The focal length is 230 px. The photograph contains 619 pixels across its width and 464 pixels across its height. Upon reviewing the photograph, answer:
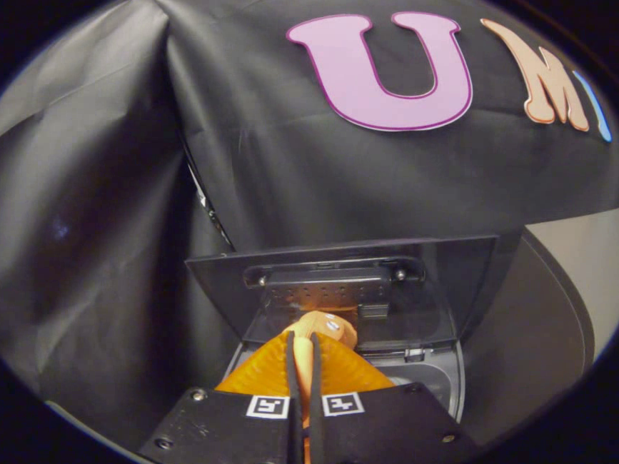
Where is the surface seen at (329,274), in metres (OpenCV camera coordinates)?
(0.020, 0.048, 0.227)

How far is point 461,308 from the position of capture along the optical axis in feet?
0.76

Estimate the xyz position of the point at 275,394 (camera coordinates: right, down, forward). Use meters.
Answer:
(-0.013, 0.073, 0.070)

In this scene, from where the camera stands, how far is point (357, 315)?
0.817 feet

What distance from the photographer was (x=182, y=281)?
356 mm

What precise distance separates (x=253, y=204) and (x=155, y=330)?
1.029 feet

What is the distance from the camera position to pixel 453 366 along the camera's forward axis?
0.23m

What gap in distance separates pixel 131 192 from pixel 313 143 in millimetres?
300

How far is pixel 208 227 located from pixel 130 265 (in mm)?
171

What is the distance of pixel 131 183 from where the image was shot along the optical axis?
0.26 metres

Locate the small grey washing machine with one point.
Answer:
[425,378]

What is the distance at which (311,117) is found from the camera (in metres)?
0.33

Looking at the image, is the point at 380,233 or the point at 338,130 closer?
the point at 338,130

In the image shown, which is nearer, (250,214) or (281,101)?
(281,101)

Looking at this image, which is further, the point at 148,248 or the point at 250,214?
the point at 250,214

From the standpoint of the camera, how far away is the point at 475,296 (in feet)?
0.71

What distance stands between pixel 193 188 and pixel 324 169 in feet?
0.76

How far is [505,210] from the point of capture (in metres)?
0.34
